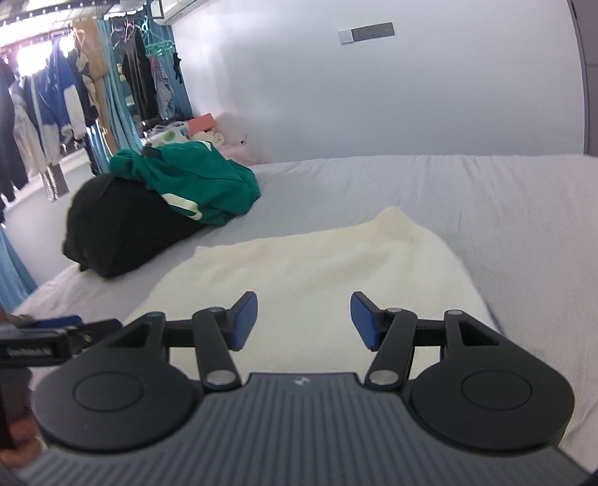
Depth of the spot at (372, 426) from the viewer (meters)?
About 0.041 m
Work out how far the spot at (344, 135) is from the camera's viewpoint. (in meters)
About 1.795 m
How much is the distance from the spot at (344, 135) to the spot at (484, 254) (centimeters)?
About 161.6 cm
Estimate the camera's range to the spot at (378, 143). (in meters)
About 1.718 m
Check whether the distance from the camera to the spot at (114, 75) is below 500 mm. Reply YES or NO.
NO
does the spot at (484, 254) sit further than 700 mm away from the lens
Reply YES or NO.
NO
